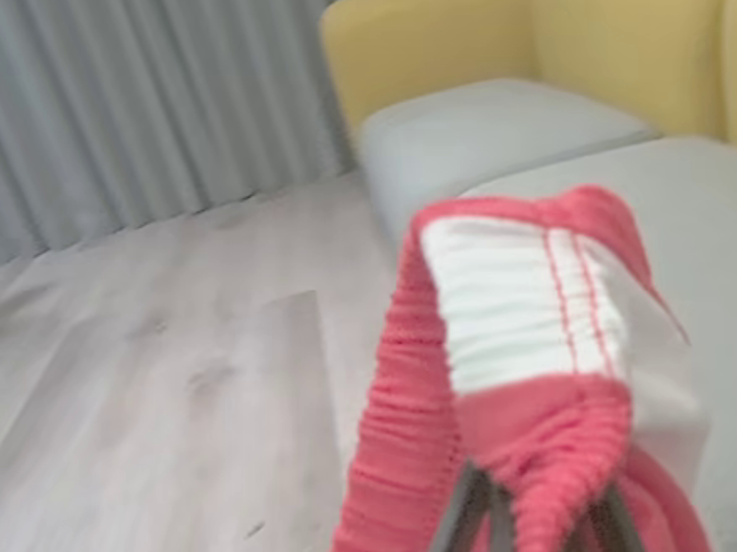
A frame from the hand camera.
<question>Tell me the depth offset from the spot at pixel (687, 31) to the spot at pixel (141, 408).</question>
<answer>~0.3 meters</answer>
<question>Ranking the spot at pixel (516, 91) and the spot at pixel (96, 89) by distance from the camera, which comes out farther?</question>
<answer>the spot at pixel (96, 89)</answer>
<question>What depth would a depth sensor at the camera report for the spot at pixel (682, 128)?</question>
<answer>~1.7 meters</answer>
